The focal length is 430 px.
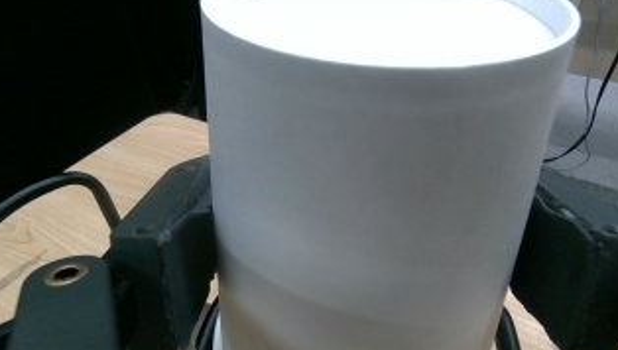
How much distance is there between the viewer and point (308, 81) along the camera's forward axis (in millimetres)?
48

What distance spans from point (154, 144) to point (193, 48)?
971 millimetres

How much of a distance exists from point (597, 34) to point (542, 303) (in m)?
1.337

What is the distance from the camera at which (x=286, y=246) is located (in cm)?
6.2

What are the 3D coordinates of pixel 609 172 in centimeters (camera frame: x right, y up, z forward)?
(100.9, 1.0, 139.8)

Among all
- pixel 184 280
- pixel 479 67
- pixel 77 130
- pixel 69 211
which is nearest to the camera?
pixel 479 67

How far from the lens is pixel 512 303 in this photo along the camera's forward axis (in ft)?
0.900

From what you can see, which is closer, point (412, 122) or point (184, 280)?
point (412, 122)

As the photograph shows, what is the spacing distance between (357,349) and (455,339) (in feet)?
0.056

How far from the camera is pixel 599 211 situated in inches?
2.76

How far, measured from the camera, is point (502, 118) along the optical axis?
0.051m

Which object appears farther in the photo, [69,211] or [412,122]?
[69,211]

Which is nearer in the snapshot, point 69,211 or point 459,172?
point 459,172

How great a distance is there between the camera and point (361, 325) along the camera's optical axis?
6.5 centimetres

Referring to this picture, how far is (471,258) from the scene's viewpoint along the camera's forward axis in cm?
6.3

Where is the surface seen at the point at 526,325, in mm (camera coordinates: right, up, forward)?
(134, -93, 262)

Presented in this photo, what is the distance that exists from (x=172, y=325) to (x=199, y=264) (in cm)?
1.1

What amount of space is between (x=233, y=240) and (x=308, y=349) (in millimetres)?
22

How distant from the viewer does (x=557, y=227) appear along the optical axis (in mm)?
72

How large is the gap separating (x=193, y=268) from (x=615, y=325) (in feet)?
0.231

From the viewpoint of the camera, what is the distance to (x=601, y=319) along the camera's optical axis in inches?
2.65

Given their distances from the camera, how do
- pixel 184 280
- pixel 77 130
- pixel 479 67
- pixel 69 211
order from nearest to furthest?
pixel 479 67, pixel 184 280, pixel 69 211, pixel 77 130

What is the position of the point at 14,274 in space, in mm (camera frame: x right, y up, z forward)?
(-210, -71, 312)
